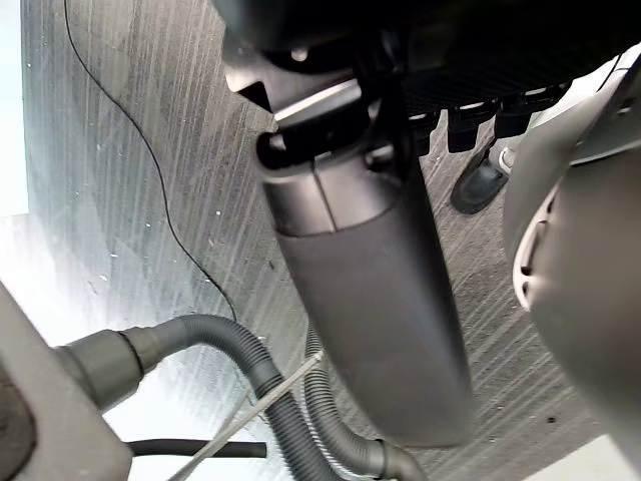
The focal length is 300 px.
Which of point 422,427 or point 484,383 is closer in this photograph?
point 422,427

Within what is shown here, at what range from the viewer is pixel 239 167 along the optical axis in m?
0.761

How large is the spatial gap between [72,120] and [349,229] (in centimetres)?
122.6

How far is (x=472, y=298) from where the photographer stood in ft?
2.014

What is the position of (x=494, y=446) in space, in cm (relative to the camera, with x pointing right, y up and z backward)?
(39.0, -46.8, -69.7)

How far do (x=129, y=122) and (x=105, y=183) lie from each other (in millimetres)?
224

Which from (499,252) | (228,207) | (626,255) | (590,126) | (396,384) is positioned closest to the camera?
(396,384)

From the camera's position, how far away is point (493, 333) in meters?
0.621

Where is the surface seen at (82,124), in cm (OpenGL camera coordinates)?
(-73.5, 36.1, -90.7)

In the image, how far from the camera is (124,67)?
0.796 meters

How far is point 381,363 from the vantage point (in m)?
0.063

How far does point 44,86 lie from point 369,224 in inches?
52.58

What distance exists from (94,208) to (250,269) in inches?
23.59

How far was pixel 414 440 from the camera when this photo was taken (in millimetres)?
76

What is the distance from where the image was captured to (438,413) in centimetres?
6.9

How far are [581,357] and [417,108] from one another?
11.9 centimetres

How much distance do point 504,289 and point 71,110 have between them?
1.266 metres

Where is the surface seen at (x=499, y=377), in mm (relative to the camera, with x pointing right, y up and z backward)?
(370, -284, -645)

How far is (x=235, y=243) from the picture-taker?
0.821 m

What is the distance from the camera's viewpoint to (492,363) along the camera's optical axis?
2.105 feet

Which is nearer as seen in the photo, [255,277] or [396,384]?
[396,384]

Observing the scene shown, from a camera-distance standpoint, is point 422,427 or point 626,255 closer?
point 422,427

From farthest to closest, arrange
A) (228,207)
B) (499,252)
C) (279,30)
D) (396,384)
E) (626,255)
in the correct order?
(228,207) > (499,252) > (626,255) > (396,384) > (279,30)
